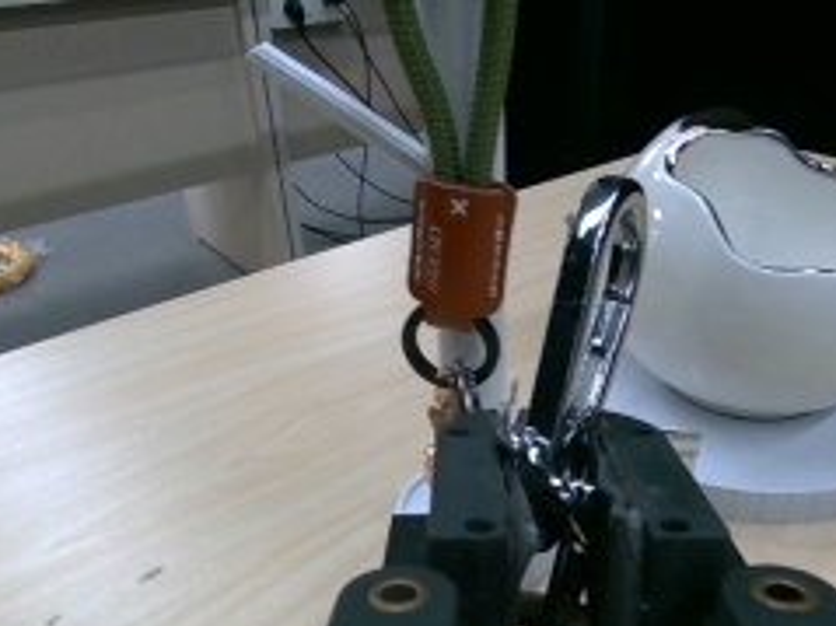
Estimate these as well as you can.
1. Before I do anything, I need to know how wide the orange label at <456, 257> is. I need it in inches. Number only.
0.9
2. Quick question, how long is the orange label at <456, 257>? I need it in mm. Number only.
36
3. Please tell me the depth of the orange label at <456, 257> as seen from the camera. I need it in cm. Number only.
18.4
